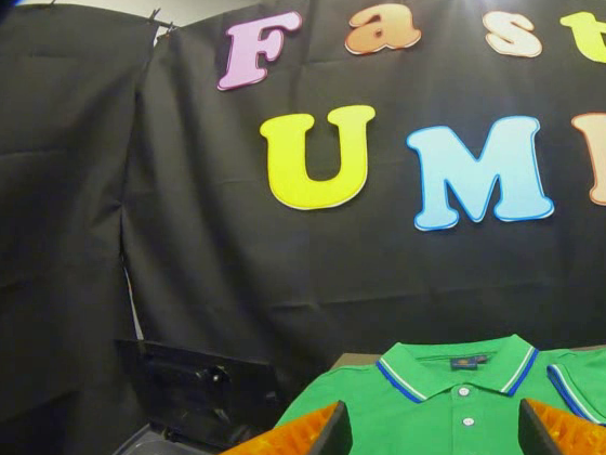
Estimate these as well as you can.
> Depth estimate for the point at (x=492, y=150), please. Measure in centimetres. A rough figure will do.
~77 cm.
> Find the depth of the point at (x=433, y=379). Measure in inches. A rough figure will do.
~11 in.
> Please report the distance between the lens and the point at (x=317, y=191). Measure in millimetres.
~947 mm.
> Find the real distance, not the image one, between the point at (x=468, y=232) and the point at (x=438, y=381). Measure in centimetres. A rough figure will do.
~60 cm.
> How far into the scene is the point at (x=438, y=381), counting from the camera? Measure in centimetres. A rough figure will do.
~28 cm.
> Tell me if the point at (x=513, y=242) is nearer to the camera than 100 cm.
Yes.
